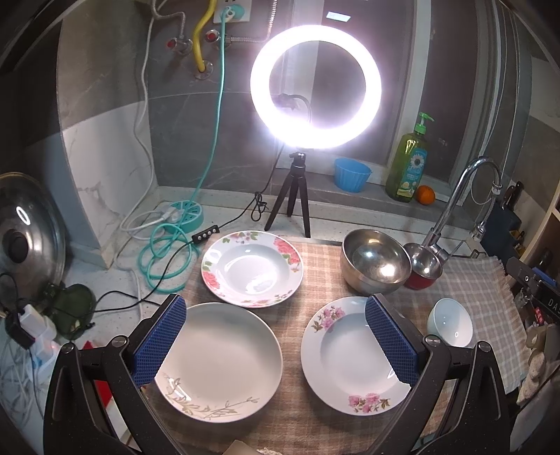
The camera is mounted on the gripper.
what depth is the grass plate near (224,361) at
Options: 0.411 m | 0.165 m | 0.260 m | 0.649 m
0.260 m
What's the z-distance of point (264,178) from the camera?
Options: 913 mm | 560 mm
560 mm
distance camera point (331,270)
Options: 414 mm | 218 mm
414 mm
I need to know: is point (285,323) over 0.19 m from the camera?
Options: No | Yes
Yes
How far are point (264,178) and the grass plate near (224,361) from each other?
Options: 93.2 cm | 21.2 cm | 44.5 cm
44.5 cm
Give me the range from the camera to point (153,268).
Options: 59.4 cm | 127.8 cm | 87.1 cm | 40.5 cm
40.5 cm
